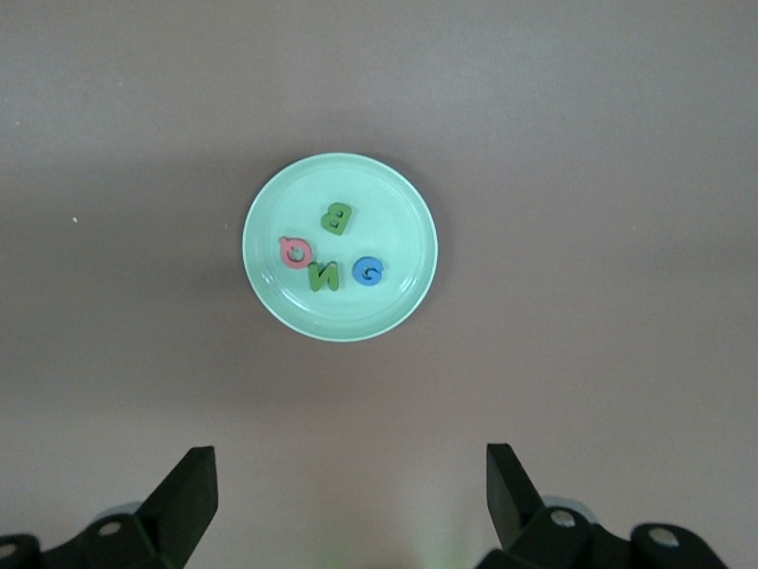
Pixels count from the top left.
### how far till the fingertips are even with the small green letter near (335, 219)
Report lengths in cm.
32 cm

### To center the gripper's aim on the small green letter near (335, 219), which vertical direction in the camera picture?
up

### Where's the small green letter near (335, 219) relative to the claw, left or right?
left

